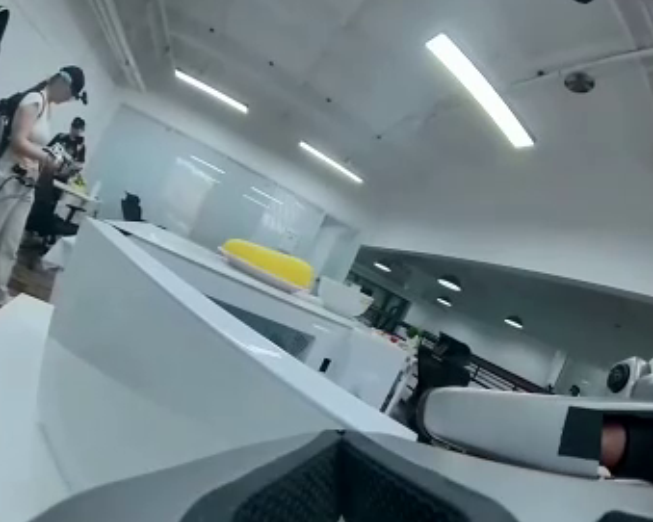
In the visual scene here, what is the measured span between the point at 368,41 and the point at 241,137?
9.851 feet

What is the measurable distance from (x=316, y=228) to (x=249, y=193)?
1.421 m

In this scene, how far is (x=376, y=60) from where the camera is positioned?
128.47 inches

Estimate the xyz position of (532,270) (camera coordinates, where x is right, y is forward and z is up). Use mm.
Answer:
(2345, 2888, -67)

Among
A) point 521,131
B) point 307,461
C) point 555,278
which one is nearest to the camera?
point 307,461

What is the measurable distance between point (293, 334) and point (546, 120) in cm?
363.9

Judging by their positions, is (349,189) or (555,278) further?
(349,189)

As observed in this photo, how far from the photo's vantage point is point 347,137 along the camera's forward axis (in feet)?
17.255

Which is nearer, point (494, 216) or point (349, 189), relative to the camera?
point (494, 216)

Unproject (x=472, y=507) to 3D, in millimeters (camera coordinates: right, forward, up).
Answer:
(37, 53, -61)

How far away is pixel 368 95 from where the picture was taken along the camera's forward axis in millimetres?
4009

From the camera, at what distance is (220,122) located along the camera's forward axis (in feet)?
16.577

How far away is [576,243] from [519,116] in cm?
162.7

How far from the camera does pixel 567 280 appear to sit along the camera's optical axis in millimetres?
2542

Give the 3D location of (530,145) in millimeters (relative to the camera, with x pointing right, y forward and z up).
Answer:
(1678, 2061, 1003)

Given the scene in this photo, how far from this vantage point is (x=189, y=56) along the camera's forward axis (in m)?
4.329

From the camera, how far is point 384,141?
4.990 metres

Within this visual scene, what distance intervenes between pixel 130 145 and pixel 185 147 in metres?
0.989

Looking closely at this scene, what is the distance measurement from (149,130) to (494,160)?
221.36 inches

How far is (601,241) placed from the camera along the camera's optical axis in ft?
7.556

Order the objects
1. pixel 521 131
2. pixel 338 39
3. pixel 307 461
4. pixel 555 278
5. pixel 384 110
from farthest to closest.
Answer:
pixel 384 110 → pixel 338 39 → pixel 555 278 → pixel 521 131 → pixel 307 461

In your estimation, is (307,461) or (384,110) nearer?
(307,461)

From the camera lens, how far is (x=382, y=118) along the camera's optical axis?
4.400 metres
